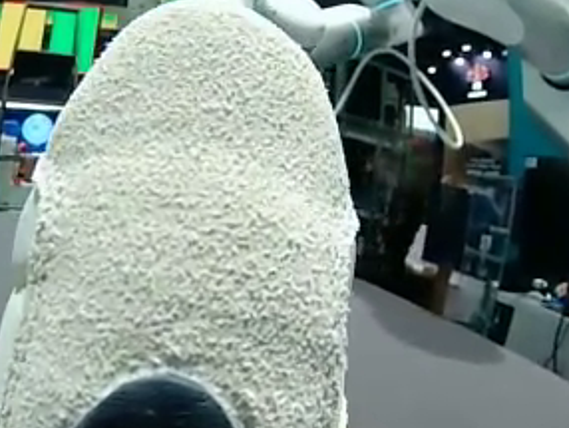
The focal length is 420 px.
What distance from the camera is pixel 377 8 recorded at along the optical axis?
2.473 ft

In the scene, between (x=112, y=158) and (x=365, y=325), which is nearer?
(x=112, y=158)

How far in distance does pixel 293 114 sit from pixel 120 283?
4.9cm

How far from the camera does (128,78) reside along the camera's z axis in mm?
79

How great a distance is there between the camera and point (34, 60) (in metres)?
2.019

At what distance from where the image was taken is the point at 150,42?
0.082m

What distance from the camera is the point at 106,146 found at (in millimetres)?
74

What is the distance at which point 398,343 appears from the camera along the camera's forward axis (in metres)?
0.344

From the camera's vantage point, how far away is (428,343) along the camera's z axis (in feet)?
1.196

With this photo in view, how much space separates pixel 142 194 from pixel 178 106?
0.020 metres

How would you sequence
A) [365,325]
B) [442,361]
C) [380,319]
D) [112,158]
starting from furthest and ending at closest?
[380,319], [365,325], [442,361], [112,158]

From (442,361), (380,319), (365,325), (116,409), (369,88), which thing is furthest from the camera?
(369,88)

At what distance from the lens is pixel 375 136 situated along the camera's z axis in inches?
113.43

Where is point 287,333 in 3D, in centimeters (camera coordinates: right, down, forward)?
(0.1, 2.0, 7.0)

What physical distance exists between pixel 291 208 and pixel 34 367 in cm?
5.4

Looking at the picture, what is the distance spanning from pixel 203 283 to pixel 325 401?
0.101 ft

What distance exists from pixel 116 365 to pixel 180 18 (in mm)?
74

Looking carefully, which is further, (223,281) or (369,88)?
(369,88)

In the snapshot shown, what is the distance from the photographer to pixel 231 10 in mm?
92

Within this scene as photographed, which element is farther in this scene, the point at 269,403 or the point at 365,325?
the point at 365,325

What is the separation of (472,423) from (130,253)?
225mm

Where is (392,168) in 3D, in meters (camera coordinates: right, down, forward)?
(0.800, -0.342, 3.002)

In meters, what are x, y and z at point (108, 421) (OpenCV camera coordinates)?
(-0.024, 0.030, 0.051)
